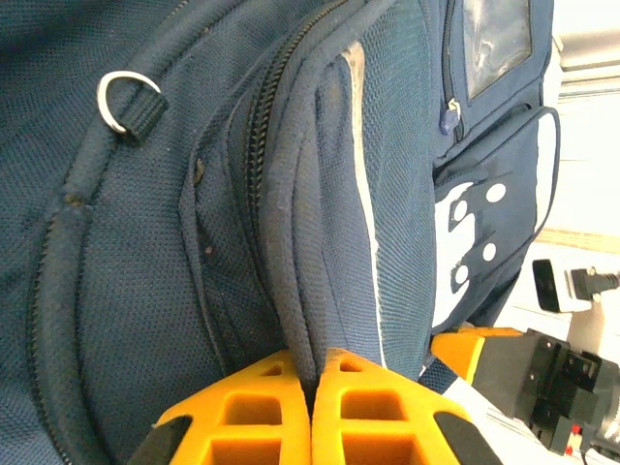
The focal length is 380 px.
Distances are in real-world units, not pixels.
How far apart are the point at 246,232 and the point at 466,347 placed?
0.238 metres

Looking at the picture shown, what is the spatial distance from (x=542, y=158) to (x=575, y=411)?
183 millimetres

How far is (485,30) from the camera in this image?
0.238 metres

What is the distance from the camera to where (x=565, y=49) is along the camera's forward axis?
0.587m

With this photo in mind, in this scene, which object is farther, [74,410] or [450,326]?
[450,326]

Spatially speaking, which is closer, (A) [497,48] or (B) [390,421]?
(B) [390,421]

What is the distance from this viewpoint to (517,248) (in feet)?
1.036

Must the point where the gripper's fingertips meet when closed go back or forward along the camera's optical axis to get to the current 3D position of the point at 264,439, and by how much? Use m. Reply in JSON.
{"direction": "back", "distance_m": 0.035}

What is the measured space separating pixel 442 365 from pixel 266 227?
278mm

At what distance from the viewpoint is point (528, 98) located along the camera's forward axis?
0.919 ft

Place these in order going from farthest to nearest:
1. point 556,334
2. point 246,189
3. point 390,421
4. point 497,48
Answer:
point 556,334, point 497,48, point 246,189, point 390,421

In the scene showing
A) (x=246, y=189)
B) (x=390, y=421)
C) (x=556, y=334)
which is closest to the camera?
(x=390, y=421)

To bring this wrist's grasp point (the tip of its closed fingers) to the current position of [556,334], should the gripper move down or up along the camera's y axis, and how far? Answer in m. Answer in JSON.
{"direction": "down", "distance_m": 0.120}

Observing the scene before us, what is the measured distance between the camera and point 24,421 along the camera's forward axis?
3.36 inches

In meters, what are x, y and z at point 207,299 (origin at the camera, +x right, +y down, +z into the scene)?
(-0.025, 0.018, 0.096)

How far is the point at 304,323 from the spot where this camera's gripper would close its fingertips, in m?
0.024

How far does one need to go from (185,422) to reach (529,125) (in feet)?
0.971

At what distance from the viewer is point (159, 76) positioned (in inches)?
3.74

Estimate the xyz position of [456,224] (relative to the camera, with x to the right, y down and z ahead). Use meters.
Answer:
(0.102, -0.004, 0.256)

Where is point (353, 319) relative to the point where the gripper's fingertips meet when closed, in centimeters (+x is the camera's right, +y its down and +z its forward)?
(1.3, -0.7, 2.0)

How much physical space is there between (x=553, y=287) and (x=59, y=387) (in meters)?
0.307

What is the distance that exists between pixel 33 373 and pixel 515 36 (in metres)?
0.316

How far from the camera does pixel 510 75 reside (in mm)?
260

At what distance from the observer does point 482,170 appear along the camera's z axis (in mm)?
250

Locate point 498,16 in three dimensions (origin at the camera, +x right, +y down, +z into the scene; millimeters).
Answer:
(125, -139, 243)

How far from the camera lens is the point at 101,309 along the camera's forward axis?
0.288 feet

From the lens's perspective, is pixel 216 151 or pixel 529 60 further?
pixel 529 60
